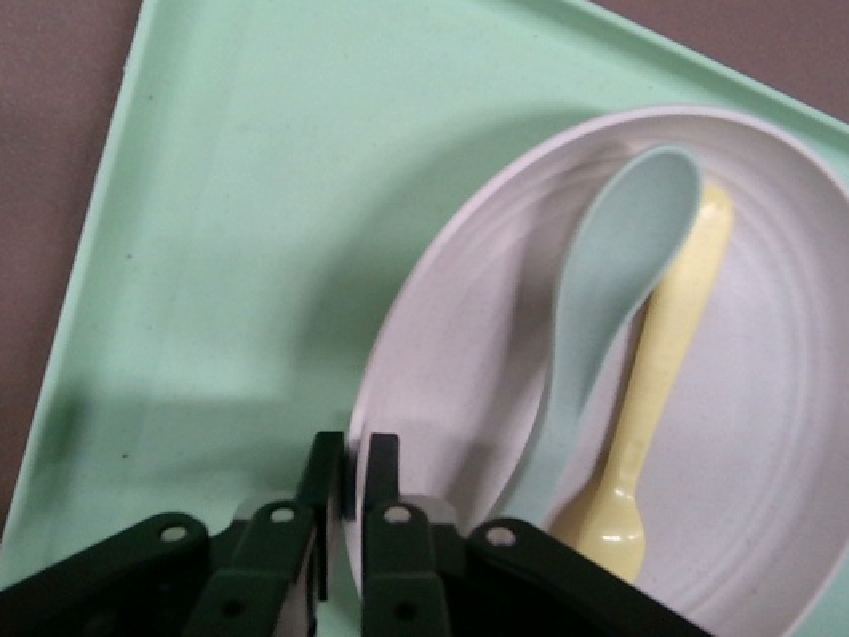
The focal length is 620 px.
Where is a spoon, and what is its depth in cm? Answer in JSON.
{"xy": [635, 224], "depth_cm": 17.8}
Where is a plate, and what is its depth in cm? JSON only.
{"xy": [763, 464], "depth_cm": 21.4}
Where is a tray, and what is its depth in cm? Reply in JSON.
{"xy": [339, 68], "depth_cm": 16.7}
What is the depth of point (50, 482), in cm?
15.4
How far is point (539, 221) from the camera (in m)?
0.18
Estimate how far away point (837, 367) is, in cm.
20.7
